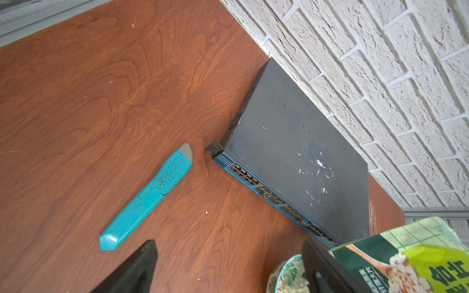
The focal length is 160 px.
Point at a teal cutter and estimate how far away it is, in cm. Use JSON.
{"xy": [178, 164], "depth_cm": 24.8}
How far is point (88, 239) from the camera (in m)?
0.188
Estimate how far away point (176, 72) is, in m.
0.306
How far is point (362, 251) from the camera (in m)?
0.242
